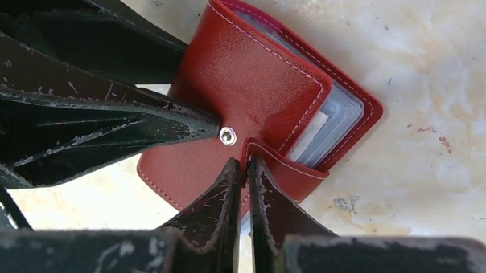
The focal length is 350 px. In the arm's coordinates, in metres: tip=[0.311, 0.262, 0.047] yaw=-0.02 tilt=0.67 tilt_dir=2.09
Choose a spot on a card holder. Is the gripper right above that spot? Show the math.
Card holder: pixel (247, 79)
Going straight down, the gripper lands at: (271, 139)
Error right in the image ≈ -0.001 m
Error up in the image ≈ 0.036 m
Image right, in the arm's axes = (cos(yaw), sin(yaw)) = (cos(-0.02), sin(-0.02)) = (1.000, -0.020)
Image up, in the arm's axes = (-sin(yaw), cos(yaw)) = (0.020, 1.000)
Move = error right · image right + error up · image up = -0.001 · (1.000, -0.020) + 0.036 · (0.020, 1.000) = (0.000, 0.036) m
Goal = tip + move = (0.311, 0.262) + (0.000, 0.036) = (0.311, 0.298) m
Distance to move = √(0.000² + 0.036²) = 0.036 m
Lined up (within 0.02 m)? 0.036 ≥ 0.02, so no
